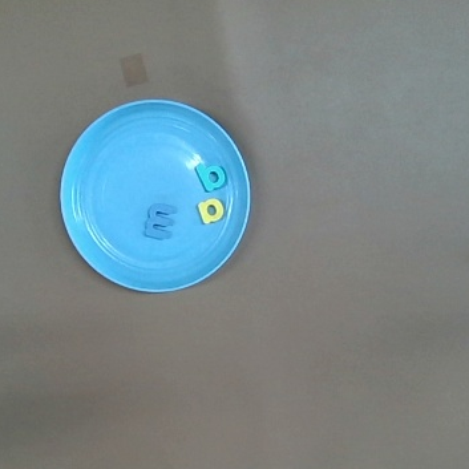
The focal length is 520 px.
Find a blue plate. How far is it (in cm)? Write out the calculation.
Location: (112, 170)
Endpoints: (155, 100), (155, 292)
Apparent size = 292 − 100 = 192 px
Physical size ≈ 19.9 cm
Depth = focal length × physical size ÷ apparent size = 520 × 19.9 ÷ 192 = 53.9 cm
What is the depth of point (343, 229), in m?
0.571
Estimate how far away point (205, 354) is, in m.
0.594
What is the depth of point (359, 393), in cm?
60.9
